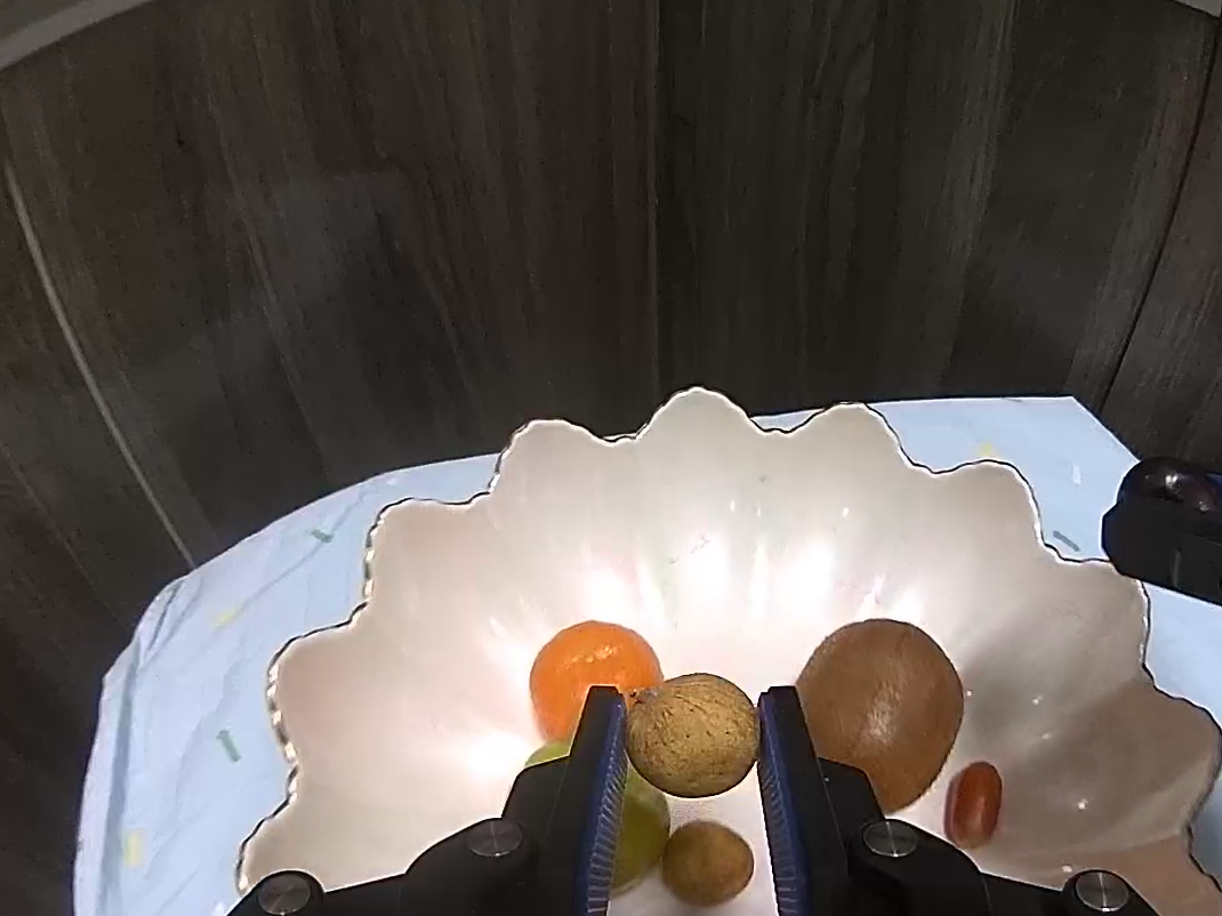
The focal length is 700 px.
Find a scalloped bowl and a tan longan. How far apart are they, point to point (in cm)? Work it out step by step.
Scalloped bowl: at (426, 553), depth ≈ 22.2 cm
Tan longan: at (691, 749), depth ≈ 10.5 cm
Offset across the image ≈ 9.2 cm
Depth offset = 22.2 − 10.5 = 11.7 cm
Distance = √(offset across the image² + depth offset²) = √(9.2² + 11.7²) = 14.9 cm
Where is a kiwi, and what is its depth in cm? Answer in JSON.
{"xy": [885, 709], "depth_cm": 19.4}
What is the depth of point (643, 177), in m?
0.519
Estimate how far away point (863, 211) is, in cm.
43.6
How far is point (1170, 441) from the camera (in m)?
0.381
